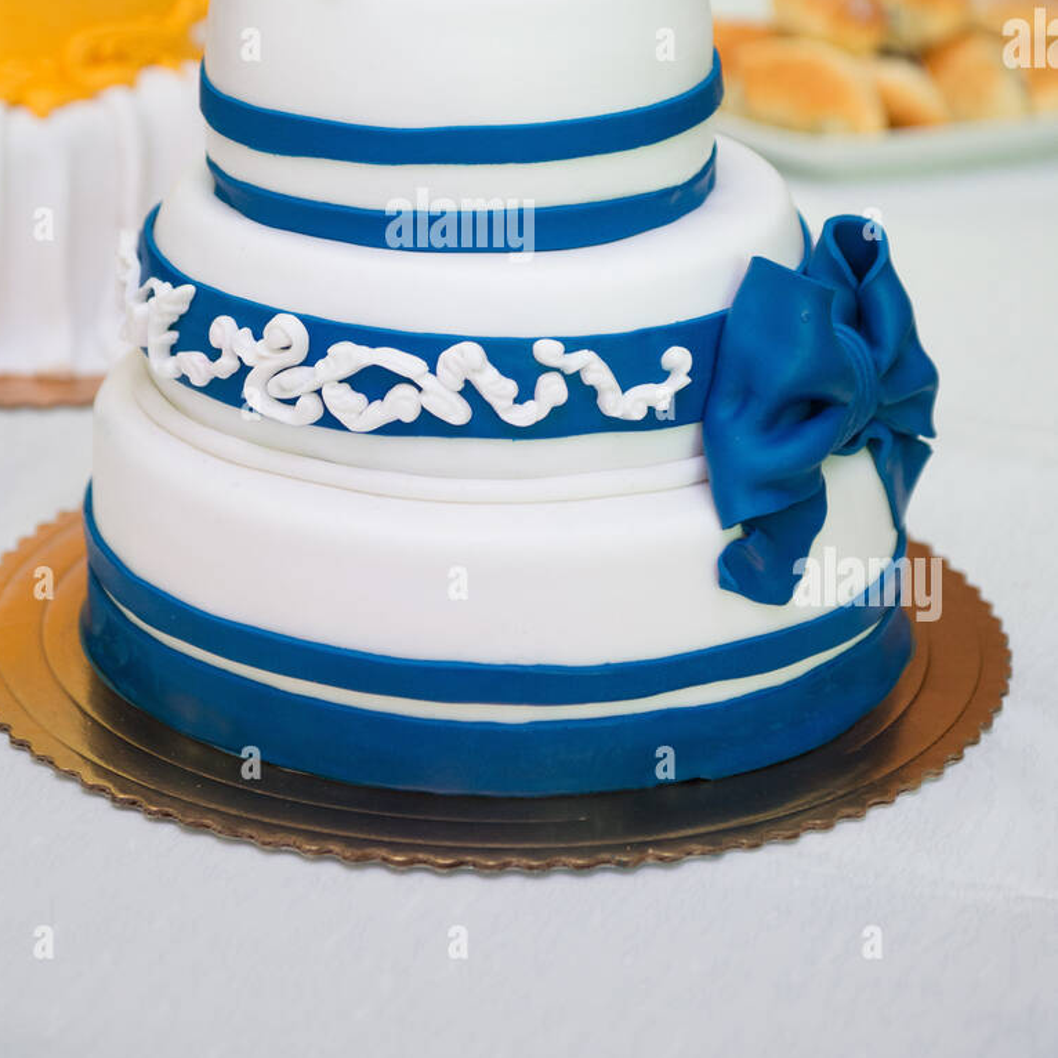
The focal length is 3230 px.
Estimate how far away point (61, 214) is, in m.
1.556
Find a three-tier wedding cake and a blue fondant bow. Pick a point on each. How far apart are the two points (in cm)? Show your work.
Three-tier wedding cake: at (491, 330), depth ≈ 120.5 cm
Blue fondant bow: at (811, 398), depth ≈ 122.5 cm
Gap across the image ≈ 12.5 cm
Depth gap = 122.5 − 120.5 = 2.0 cm
Distance = √(gap across the image² + depth gap²) = √(12.5² + 2.0²) = 12.7 cm
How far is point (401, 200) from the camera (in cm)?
121.4
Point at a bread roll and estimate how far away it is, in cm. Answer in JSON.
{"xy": [805, 87], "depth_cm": 168.0}
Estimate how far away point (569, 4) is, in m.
1.205
